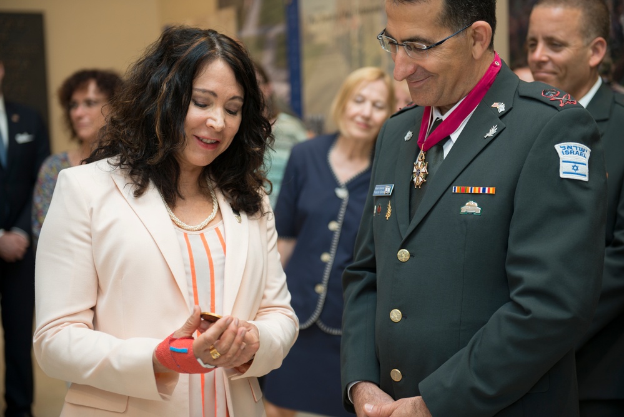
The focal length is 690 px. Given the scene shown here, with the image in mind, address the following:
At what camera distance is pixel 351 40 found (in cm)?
532

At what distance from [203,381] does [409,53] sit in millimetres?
1060

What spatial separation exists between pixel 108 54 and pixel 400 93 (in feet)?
15.9

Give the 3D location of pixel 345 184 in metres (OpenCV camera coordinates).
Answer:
(0.17, -0.12, 3.41)

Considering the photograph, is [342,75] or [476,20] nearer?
[476,20]

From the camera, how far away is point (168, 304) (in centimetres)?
183

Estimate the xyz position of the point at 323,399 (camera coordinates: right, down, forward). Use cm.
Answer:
(6, 94, 340)

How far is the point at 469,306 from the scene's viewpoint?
173 centimetres

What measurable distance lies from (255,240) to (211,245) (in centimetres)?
14

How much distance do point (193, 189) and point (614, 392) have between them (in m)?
1.55

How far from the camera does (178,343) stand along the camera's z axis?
67.1 inches

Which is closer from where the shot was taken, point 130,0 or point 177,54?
point 177,54

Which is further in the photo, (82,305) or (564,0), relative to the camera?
(564,0)

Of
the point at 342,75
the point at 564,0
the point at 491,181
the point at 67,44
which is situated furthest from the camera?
the point at 67,44

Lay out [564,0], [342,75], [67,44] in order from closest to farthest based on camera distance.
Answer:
1. [564,0]
2. [342,75]
3. [67,44]

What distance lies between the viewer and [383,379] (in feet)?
6.35

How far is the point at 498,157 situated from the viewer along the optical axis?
1741mm

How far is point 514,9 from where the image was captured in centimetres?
382

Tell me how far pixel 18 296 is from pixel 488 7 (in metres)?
3.63

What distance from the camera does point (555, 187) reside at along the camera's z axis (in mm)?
1627

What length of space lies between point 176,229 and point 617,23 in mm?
2534

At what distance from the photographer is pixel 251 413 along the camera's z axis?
77.8 inches

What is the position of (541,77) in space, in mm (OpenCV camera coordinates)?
(904, -516, 2701)
